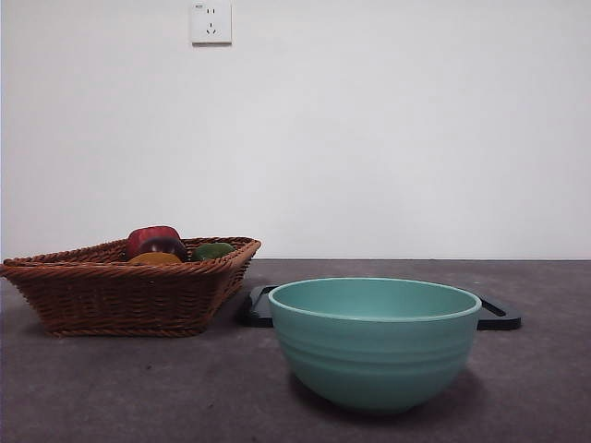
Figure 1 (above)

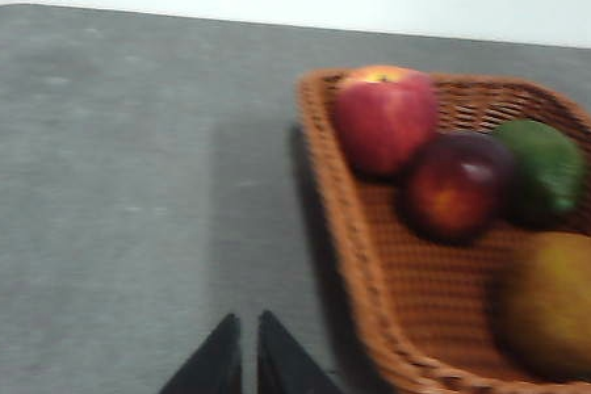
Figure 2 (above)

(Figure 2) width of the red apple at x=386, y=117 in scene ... 6.5 cm
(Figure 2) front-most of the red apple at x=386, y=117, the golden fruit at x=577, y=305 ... The golden fruit
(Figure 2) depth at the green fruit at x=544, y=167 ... 35.2 cm
